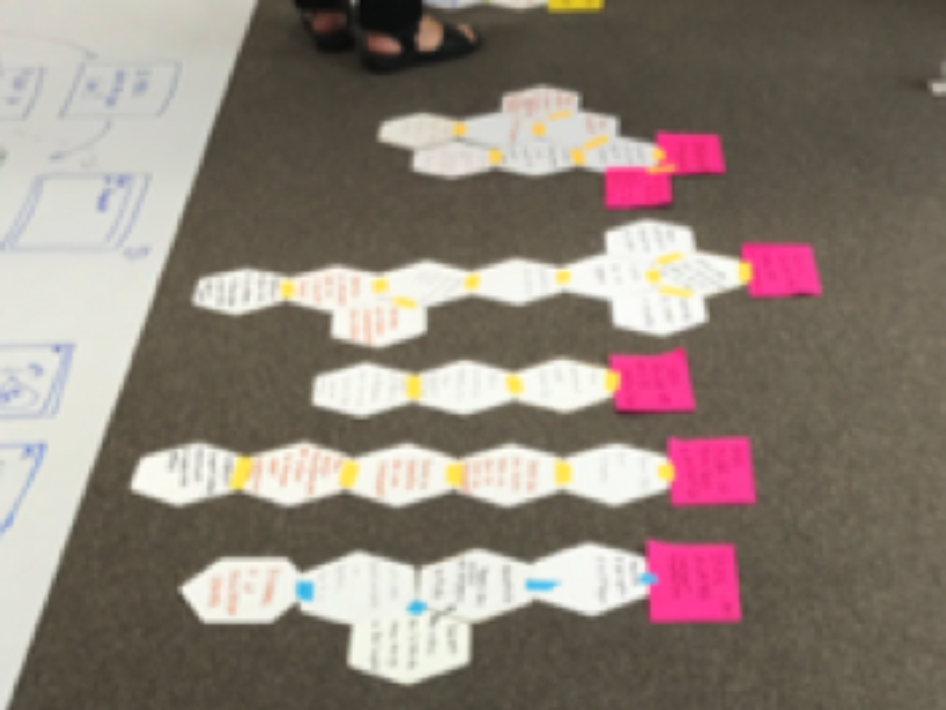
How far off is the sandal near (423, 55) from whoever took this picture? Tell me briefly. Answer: Depth: 3.90 m.
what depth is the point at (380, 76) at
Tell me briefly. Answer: 3.91 m, roughly.
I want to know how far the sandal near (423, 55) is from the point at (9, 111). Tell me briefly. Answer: It comes to 0.68 m.
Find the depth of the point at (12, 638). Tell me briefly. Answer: 2.86 m from the camera.
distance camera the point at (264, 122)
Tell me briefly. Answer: I'd estimate 3.79 m.
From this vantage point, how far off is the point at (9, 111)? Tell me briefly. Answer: Somewhere near 3.85 m.
